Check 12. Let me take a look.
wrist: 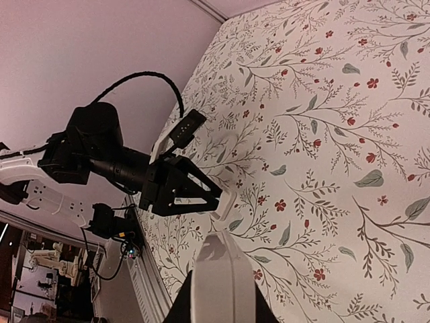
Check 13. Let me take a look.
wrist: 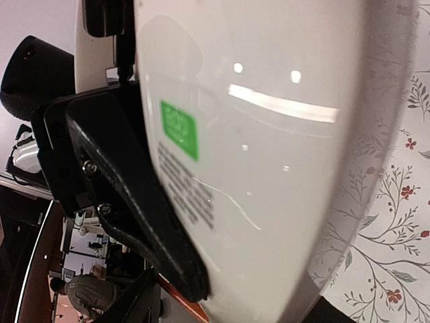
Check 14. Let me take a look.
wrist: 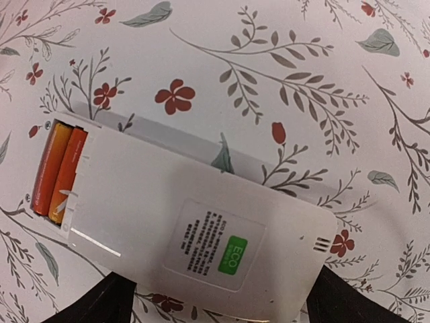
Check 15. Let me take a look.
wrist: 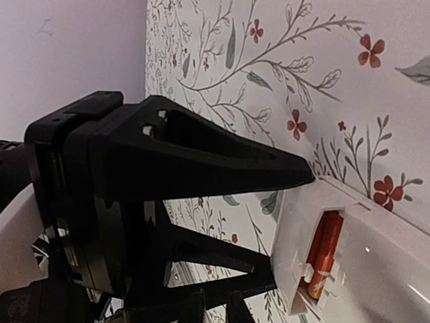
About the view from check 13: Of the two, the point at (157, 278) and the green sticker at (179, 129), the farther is the point at (157, 278).
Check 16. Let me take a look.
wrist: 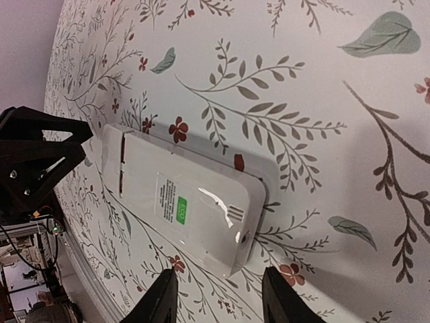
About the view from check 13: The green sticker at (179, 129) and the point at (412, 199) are 9 inches apart.
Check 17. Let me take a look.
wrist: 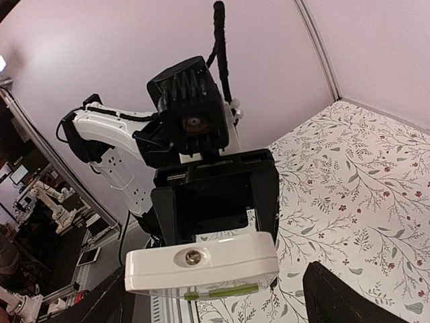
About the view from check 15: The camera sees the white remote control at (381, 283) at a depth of 3 inches.
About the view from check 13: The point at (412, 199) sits 6 inches from the camera.
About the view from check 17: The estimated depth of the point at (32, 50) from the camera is 20 inches.
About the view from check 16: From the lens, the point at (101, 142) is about 9 inches away.
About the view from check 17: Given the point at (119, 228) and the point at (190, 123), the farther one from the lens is the point at (119, 228).
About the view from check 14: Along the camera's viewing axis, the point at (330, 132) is 4 inches out.
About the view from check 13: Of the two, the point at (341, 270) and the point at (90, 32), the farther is the point at (341, 270).
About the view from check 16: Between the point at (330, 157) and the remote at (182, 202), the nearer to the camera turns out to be the point at (330, 157).
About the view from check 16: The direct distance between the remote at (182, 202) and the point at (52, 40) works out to 25 inches.
